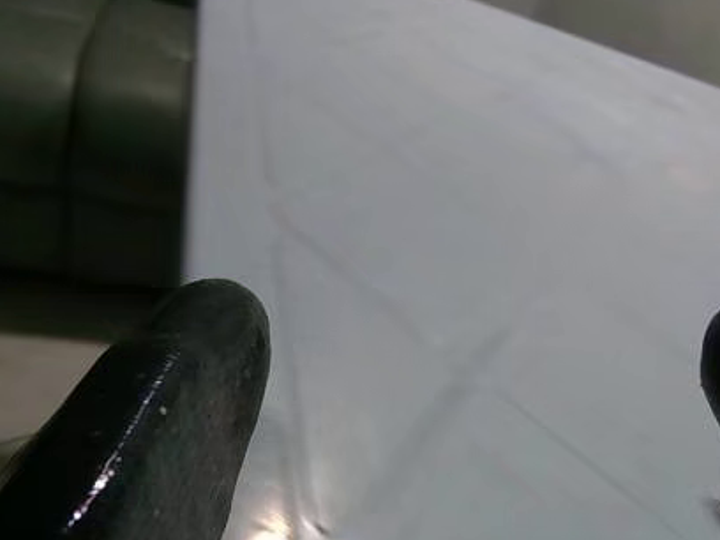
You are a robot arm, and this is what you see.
Operator: Give the depth of the point at <611, 316> relative to the camera.
Robot: 32.8 cm
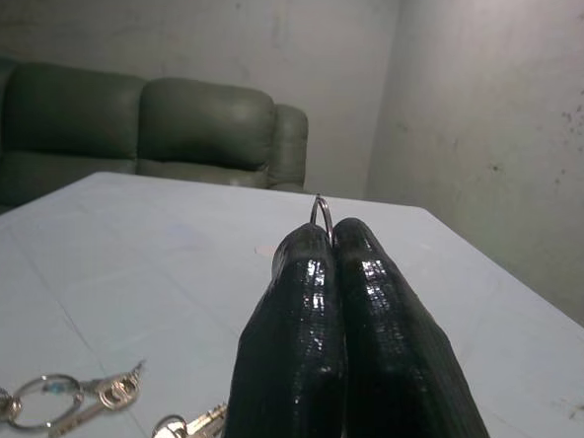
Operator: Give the depth of the point at <536, 84> relative to the camera.
Robot: 91.1 cm
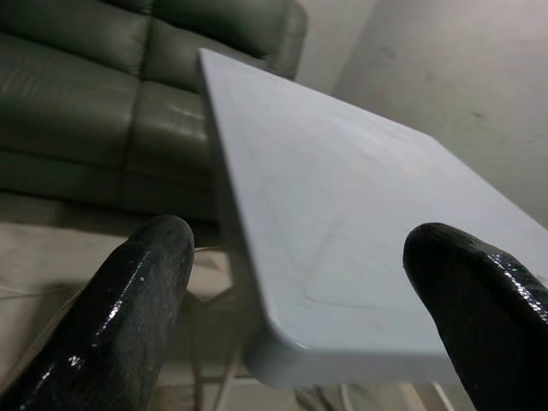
Operator: Give the depth of the point at <350, 298> relative to the camera.
Robot: 25.5 cm
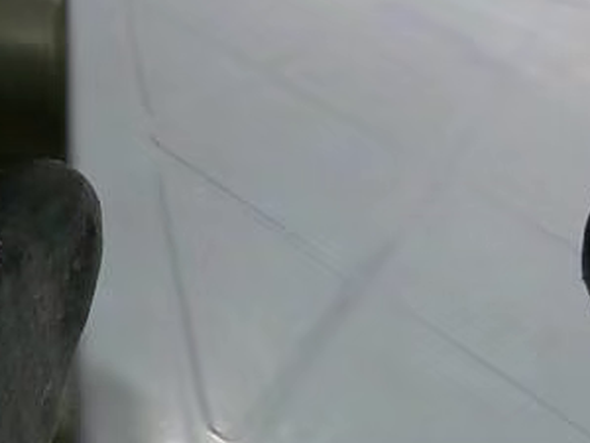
Operator: Give the depth of the point at <233, 339> relative to the camera.
Robot: 24.5 cm
